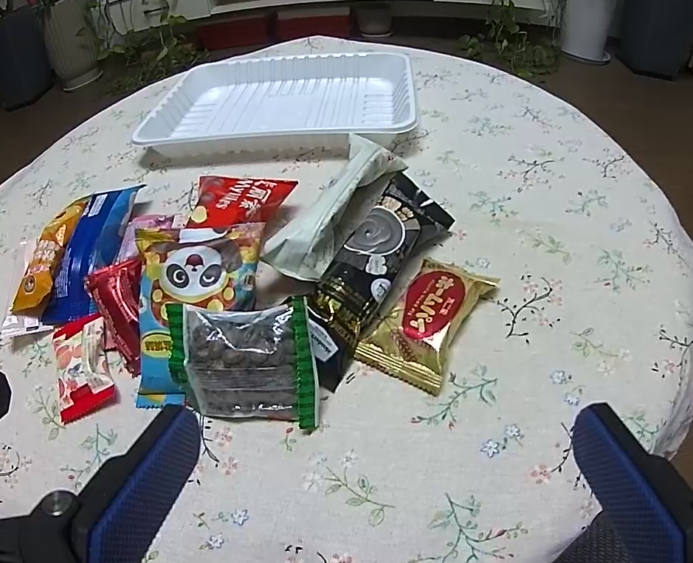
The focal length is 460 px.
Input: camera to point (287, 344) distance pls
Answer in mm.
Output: 223 millimeters
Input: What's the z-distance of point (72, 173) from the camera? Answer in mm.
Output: 426 millimeters
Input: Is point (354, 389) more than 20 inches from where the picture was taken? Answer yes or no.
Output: no
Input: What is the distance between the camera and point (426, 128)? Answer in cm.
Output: 42.2 centimeters
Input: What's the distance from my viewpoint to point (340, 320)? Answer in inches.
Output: 9.7 inches
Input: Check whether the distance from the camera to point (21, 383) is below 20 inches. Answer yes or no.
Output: yes
